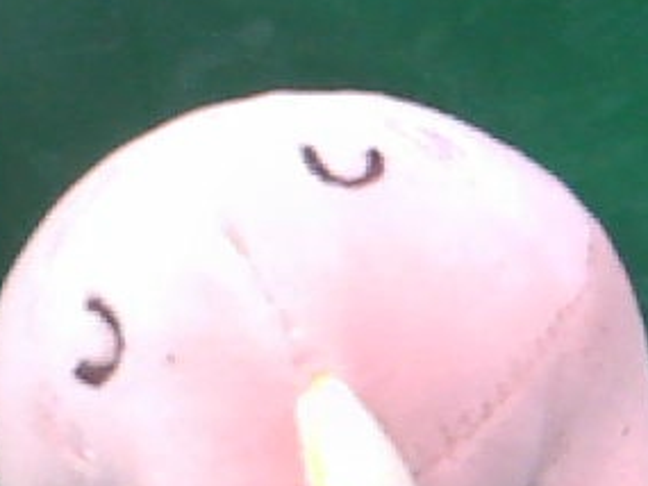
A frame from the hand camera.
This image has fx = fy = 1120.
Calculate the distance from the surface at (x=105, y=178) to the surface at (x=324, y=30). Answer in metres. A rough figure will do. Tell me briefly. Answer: Just about 0.04 meters.
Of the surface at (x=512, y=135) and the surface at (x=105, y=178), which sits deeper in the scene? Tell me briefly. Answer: The farther one is the surface at (x=512, y=135).
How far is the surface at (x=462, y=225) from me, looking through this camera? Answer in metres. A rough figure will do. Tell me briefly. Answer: Looks like 0.11 meters.
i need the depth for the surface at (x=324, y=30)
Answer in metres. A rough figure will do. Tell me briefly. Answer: 0.14 meters or so.
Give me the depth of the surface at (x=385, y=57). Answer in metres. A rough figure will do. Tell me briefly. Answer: The surface at (x=385, y=57) sits about 0.14 meters away.
